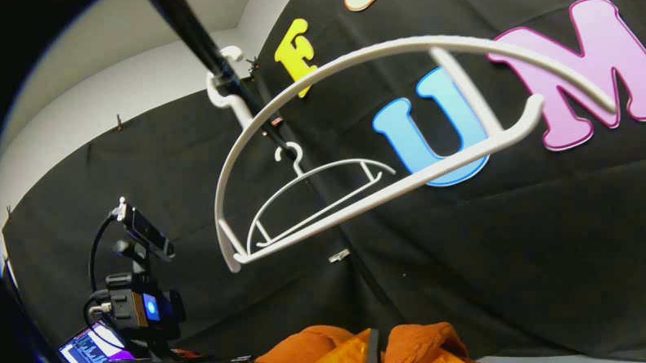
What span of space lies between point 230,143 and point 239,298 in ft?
2.297

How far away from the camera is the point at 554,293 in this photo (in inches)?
16.17

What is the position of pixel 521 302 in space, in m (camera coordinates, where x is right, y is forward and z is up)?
(0.545, 0.499, -0.379)

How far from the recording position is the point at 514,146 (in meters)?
0.414

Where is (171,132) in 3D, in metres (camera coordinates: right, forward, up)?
(-0.690, 1.007, 0.266)

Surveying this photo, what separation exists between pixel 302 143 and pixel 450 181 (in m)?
0.629

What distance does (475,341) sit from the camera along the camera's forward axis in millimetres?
697

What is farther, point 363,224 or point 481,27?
point 363,224

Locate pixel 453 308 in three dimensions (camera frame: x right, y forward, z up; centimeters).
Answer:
(44.5, 73.2, -50.9)

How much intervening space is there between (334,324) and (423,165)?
800mm

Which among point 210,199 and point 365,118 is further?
point 210,199

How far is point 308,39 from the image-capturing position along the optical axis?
79.1 centimetres

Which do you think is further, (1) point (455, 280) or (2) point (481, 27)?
(1) point (455, 280)

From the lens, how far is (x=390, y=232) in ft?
2.739

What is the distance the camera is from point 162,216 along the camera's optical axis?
870 mm

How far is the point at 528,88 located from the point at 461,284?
66.5cm

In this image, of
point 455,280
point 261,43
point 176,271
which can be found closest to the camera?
point 455,280

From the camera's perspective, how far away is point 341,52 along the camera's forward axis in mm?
696

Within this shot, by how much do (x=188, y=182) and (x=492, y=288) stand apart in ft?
3.780

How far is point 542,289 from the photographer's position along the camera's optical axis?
0.437m

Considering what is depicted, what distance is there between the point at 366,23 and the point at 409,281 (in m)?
0.987

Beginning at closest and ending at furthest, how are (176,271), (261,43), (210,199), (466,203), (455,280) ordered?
1. (466,203)
2. (455,280)
3. (176,271)
4. (210,199)
5. (261,43)

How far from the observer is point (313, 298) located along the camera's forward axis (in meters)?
0.935
